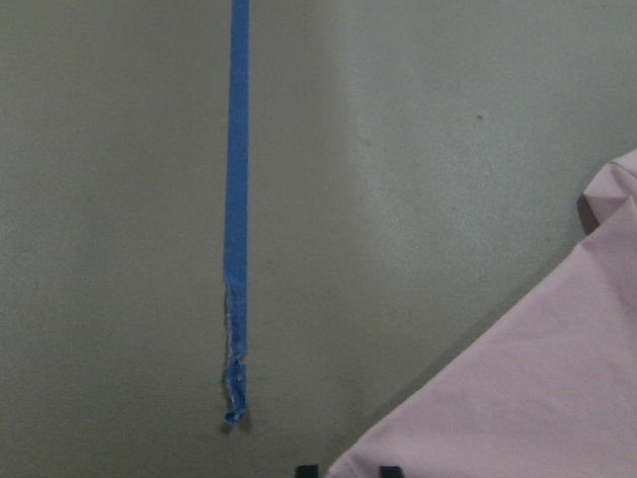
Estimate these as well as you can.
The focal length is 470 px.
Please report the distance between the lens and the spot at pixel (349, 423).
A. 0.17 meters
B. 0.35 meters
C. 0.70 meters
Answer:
A.
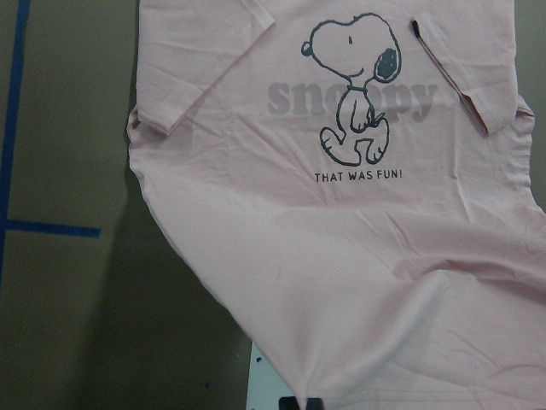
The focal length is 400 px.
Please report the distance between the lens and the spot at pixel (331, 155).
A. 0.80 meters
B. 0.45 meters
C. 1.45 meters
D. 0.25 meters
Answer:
B.
